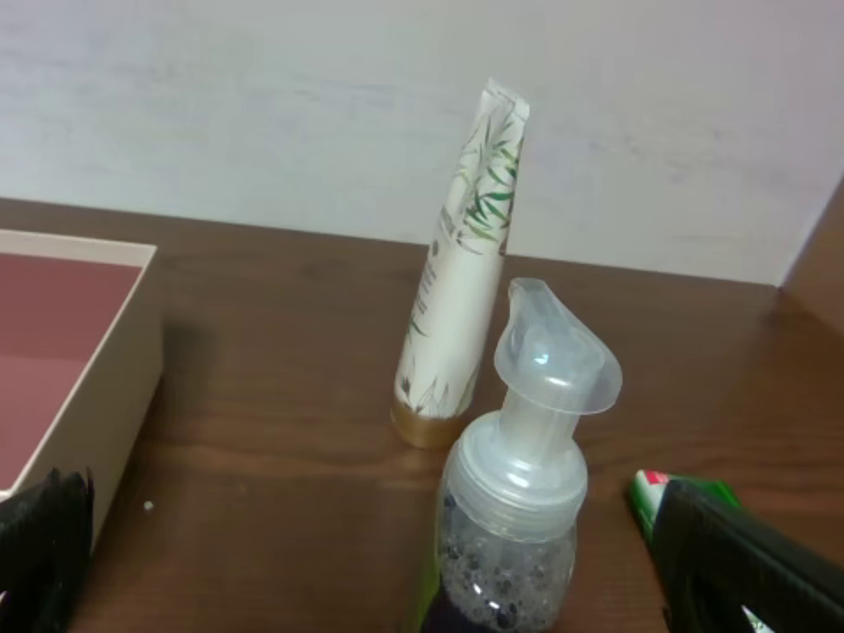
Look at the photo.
hmm, the bottle @ 512,475... left of my hand or right?
=> right
